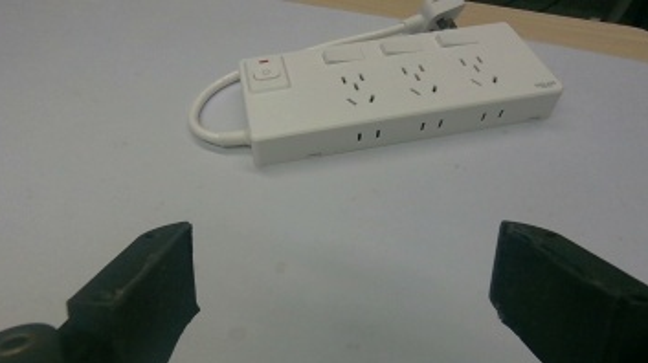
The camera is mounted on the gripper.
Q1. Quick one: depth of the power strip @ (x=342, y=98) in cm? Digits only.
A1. 26.6

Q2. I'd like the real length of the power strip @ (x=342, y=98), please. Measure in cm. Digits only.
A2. 20.9

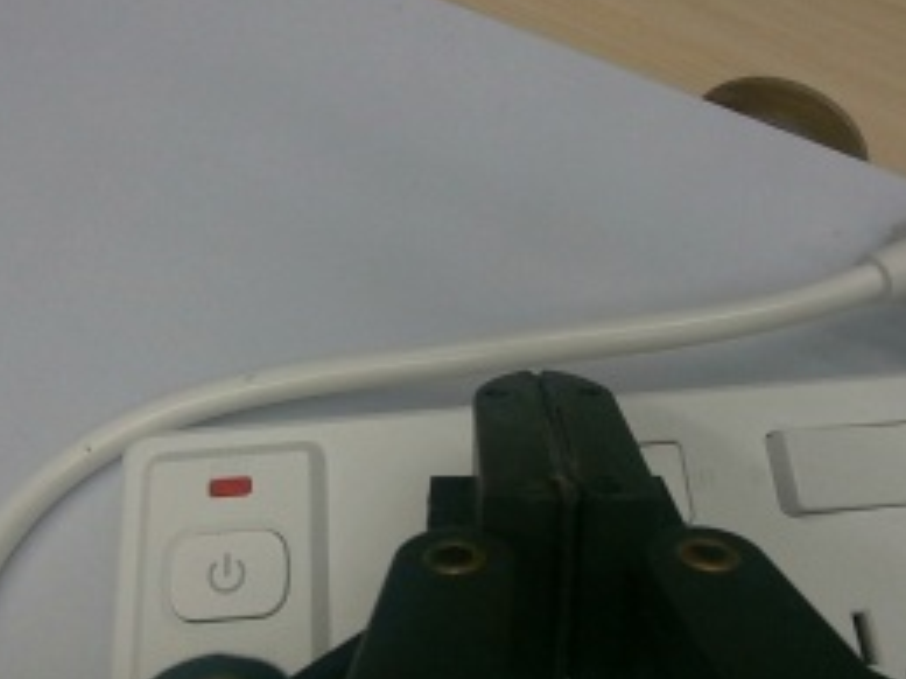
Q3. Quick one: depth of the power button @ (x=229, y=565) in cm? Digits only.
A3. 11.6

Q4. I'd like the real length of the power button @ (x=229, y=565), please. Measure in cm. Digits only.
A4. 1.8

